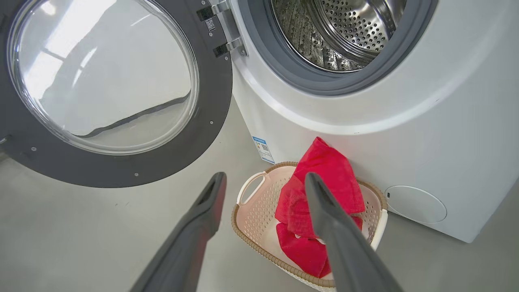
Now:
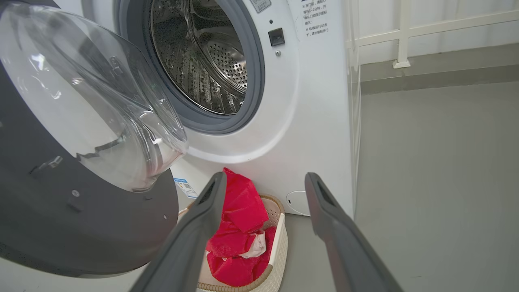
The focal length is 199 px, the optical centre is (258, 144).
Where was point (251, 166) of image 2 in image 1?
[354, 142]
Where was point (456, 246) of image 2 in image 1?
out of view
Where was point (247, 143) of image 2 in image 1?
[357, 113]
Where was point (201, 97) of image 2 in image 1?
[299, 50]
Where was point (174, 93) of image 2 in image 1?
[276, 39]
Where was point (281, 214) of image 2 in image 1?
[383, 210]
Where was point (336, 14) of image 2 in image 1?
out of view
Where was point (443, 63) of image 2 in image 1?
out of view
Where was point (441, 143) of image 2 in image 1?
out of view
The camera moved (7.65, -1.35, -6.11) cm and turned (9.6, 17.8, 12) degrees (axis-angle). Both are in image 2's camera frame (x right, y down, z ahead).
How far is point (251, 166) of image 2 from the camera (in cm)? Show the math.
Match in image 1: (354, 142)
Lens distortion: small
Corrected for the turn = (354, 142) rotated by (-9.6, -17.8, -12) degrees = (287, 162)
Disparity in x = 287 - 251 = 36 px
Pixels from centre = 287 - 258 = 29 px
Depth = (focal length * move right - pixels from centre * move ahead) / disparity = (199 * 7.65 - 29 * (-6.11)) / 36 = (1522.35 - (-177.19)) / 36 = 1699.54 / 36 = 47.2 cm
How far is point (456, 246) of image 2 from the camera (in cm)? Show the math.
Match in image 1: out of view, so can't triangulate
Depth ≈ 37.7 cm
